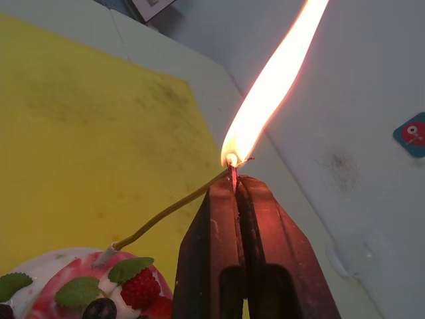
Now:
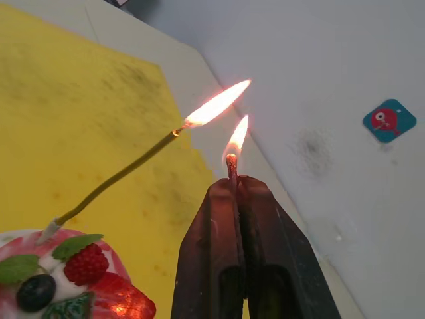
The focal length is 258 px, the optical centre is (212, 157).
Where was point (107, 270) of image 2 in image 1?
[159, 294]
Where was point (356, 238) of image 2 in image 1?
[388, 256]
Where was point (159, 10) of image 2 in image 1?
[183, 26]
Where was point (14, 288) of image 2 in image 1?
[79, 311]
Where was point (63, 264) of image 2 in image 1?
[119, 288]
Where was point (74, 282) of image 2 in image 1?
[131, 306]
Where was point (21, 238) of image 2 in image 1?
[79, 260]
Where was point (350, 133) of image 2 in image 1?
[380, 147]
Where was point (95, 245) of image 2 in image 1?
[148, 269]
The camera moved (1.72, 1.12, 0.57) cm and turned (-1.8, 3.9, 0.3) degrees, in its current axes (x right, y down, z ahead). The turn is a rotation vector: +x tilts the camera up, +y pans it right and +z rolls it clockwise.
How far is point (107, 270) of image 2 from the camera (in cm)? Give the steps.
Same point in image 1: (159, 294)
Lens distortion: small
Corrected for the turn = (159, 294) rotated by (1.8, -3.9, -0.3) degrees = (142, 286)
Parallax in x = 142 - 107 = 35 px
Pixels from centre = 142 - 212 = -70 px
Depth = (focal length * move right - pixels from centre * move ahead) / parallax = (258 * 1.72 - (-70) * 0.57) / 35 = (443.76 - (-39.9)) / 35 = 483.66 / 35 = 13.8 cm
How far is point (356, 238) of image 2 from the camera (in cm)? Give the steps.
Same point in image 1: (388, 256)
Lens distortion: small
Corrected for the turn = (388, 256) rotated by (1.8, -3.9, -0.3) degrees = (362, 242)
Parallax in x = 362 - 356 = 6 px, too small to triangulate
Depth ~ 51.2 cm
